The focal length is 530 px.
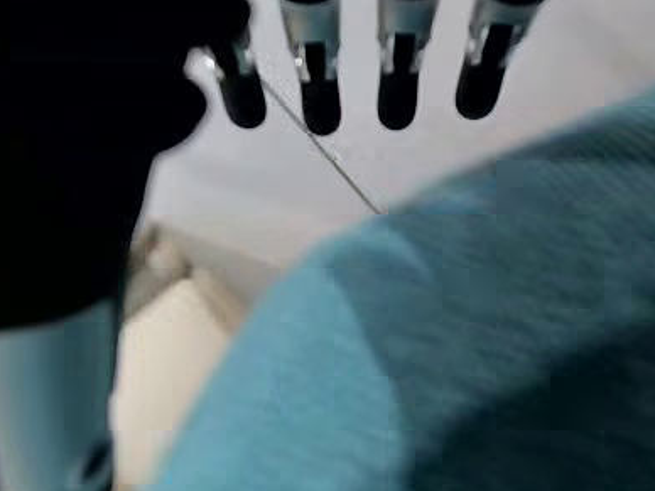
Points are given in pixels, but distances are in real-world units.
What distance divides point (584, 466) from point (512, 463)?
1.0 centimetres

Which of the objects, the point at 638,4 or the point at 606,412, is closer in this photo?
the point at 606,412

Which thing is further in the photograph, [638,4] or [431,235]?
[638,4]

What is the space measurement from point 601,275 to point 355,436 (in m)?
0.05

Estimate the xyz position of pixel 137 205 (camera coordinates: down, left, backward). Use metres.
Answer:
(-0.005, 0.021, -0.061)

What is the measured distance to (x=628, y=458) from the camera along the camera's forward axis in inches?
3.00

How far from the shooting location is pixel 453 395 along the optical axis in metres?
0.09

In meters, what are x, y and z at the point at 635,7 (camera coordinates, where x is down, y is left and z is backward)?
(-0.375, -0.485, -0.792)

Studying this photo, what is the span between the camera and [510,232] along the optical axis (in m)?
0.10

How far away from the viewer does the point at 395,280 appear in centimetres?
10.2

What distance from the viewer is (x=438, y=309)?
96 millimetres

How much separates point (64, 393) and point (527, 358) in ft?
0.22

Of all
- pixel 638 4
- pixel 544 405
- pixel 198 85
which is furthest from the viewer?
pixel 638 4

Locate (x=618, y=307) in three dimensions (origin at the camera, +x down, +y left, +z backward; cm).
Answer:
(1.1, -4.9, -8.8)

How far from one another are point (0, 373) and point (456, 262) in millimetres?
73

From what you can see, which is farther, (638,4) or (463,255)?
(638,4)

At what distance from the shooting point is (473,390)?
0.09 meters

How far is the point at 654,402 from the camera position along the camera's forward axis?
0.08 metres

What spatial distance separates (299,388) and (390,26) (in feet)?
0.31

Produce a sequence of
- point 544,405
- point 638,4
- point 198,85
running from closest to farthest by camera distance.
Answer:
1. point 198,85
2. point 544,405
3. point 638,4

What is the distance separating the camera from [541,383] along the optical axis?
0.278ft

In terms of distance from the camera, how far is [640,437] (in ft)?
0.25

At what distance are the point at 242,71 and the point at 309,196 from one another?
2.444 feet
